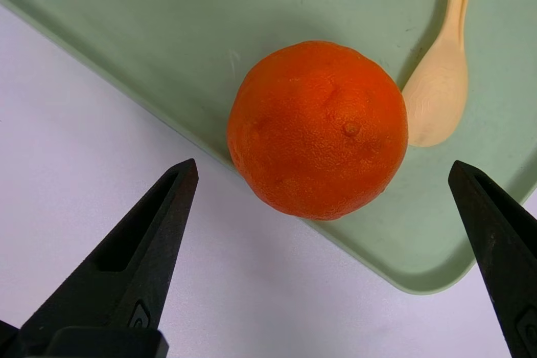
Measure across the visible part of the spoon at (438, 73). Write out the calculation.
Actual span ≈ 3.0 cm
Edges: (413, 73), (467, 73)
Span in the image = 467 − 413 = 54 px
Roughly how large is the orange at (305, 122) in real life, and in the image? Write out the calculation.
Actual span ≈ 6.7 cm
Edges: (241, 83), (392, 177)
Span in the image = √((392 − 241)² + (177 − 83)²) = 178 px
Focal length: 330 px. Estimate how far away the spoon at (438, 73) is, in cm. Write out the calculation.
Depth = focal length × actual span / span in the image = 330 × 3.0 / 54 = 18.3 cm
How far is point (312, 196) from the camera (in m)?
0.12
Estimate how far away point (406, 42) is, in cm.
18.3
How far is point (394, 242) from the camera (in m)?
0.21
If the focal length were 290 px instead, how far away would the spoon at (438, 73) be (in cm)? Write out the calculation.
Depth = focal length × actual span / span in the image = 290 × 3.0 / 54 = 16.1 cm
